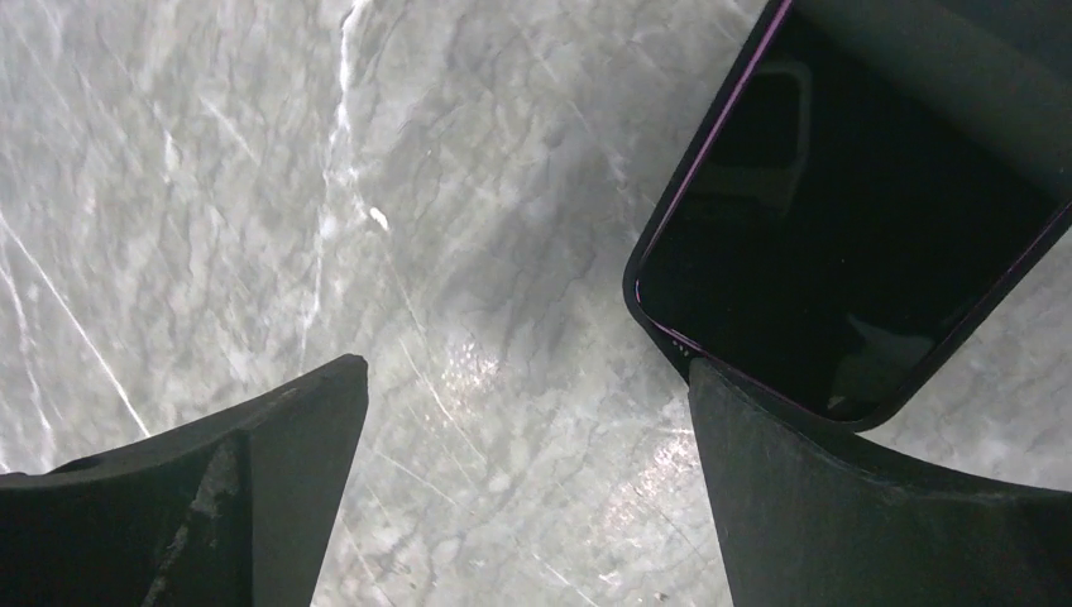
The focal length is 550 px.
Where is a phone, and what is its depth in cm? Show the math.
Pixel: (846, 233)
Opposite edges: (704, 129), (953, 349)
Size in pixels = sqrt((953 - 704)**2 + (349 - 129)**2) = 332 px
Actual size ~ 8.0 cm
Distance from the camera = focal length * actual size / size in pixels = 550 * 8.0 / 332 = 13.3 cm
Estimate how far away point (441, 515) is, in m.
0.196
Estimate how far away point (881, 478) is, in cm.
6.9
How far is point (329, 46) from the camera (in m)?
0.162
